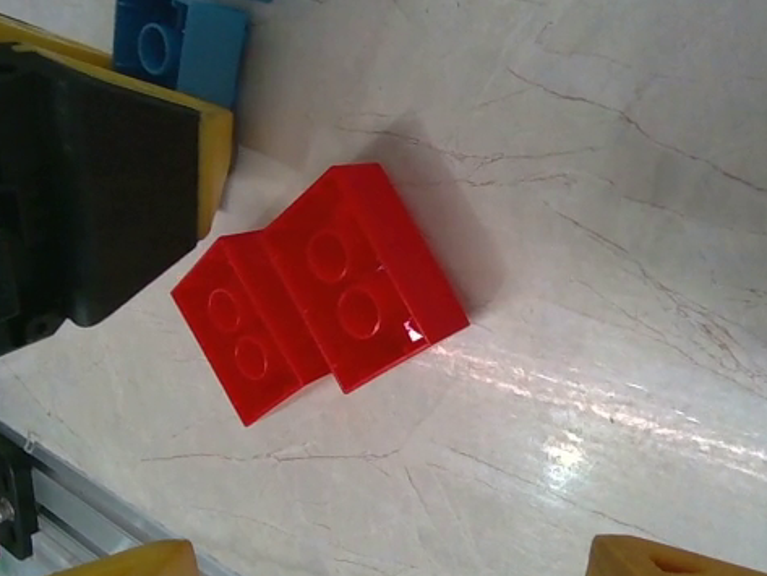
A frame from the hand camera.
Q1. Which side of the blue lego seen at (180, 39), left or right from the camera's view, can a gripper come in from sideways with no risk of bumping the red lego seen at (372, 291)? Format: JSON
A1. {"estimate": "left"}

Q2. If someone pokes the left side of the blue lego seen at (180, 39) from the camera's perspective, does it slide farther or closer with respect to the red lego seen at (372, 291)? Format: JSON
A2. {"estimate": "closer"}

